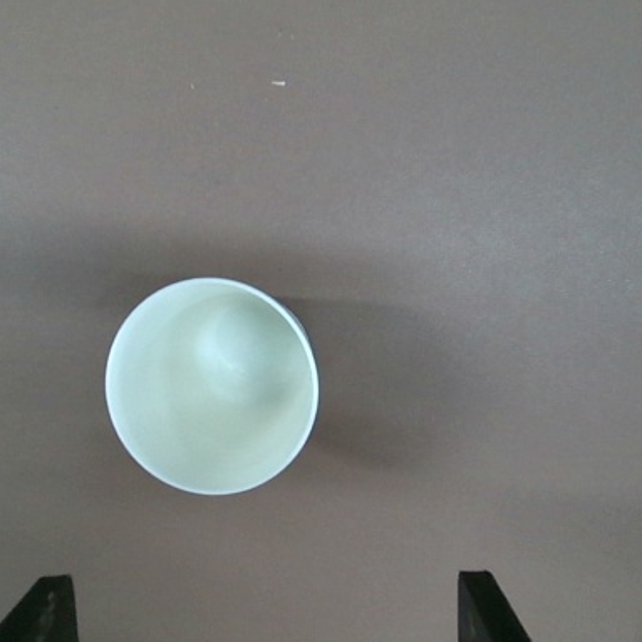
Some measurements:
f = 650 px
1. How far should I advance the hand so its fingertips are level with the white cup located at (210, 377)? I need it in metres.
Around 0.133m to go.
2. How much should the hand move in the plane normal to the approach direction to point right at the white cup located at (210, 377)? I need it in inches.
The gripper should go 1.3in left and 1.2in up.
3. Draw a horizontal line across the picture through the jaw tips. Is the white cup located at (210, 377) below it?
No.
